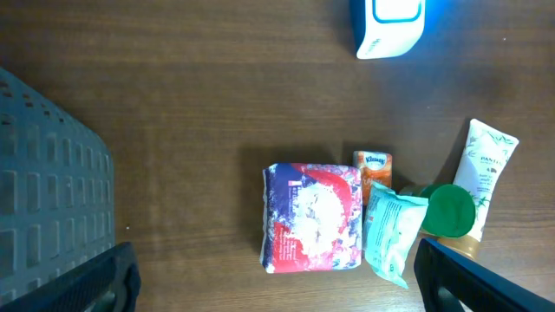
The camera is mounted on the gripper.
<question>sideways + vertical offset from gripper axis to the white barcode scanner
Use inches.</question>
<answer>right 6.0 inches; up 2.8 inches</answer>
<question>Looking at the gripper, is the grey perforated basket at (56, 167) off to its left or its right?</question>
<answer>left</answer>
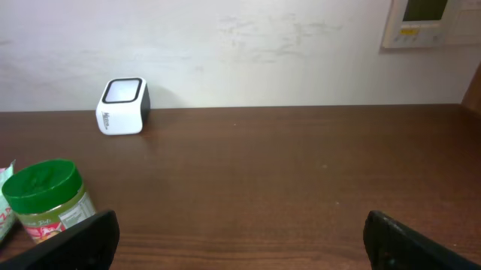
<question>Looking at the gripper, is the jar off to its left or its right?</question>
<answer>left</answer>
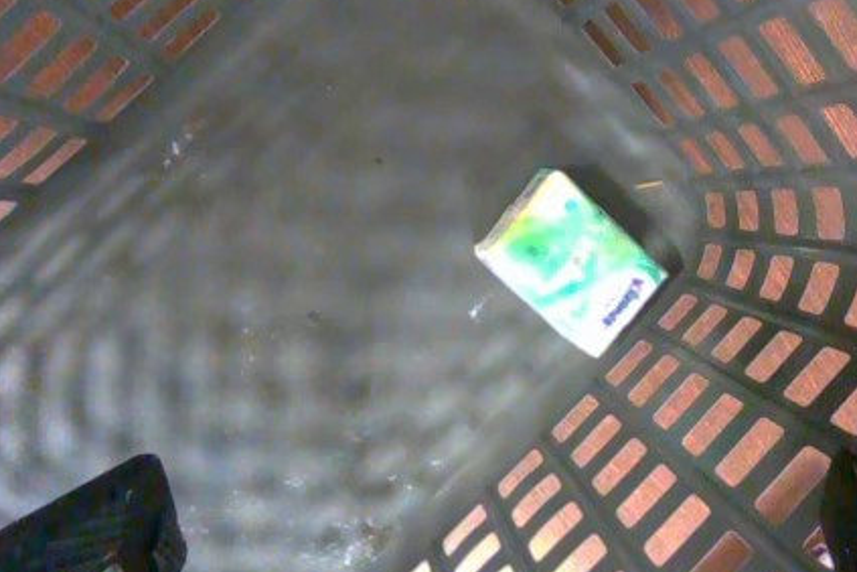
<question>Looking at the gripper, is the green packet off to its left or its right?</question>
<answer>right</answer>
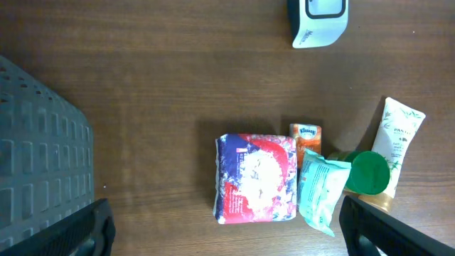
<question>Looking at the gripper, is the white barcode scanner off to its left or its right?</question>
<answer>right</answer>
